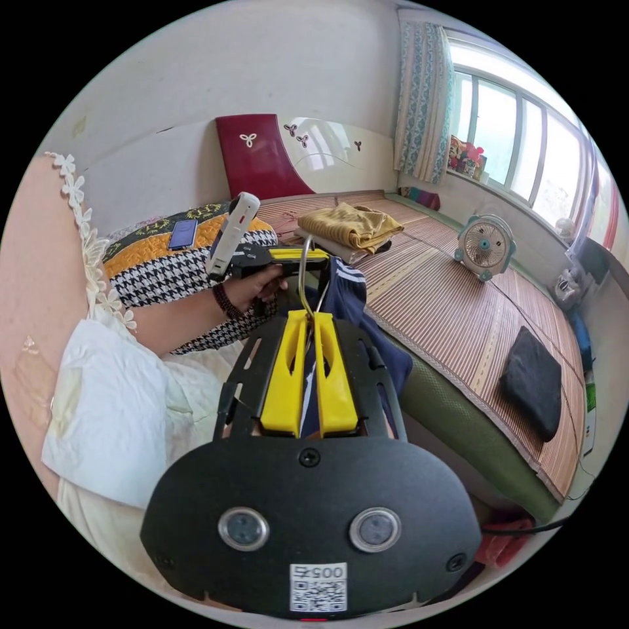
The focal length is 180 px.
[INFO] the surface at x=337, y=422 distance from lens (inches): 2.4
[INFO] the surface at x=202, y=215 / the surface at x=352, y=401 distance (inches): 35.3
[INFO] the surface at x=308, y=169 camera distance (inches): 39.1
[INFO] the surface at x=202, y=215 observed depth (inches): 25.0
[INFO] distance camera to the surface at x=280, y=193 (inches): 38.6
